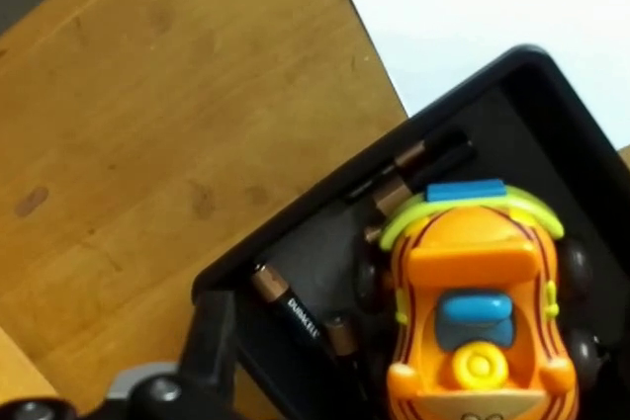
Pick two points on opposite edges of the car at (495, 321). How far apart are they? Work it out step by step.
Physical size ≈ 6.3 cm
Edges: (397, 329), (558, 317)
Apparent size = √((558 - 397)² + (329 - 317)²) = 161 px
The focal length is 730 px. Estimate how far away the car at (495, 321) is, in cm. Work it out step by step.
Distance from the camera = focal length × physical size / apparent size = 730 × 6.3 / 161 = 28.6 cm
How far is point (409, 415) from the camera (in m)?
0.29
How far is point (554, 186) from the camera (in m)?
0.33
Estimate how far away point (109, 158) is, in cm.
34.0
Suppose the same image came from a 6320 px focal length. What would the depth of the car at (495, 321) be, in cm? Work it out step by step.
Distance from the camera = focal length × physical size / apparent size = 6320 × 6.3 / 161 = 247.3 cm
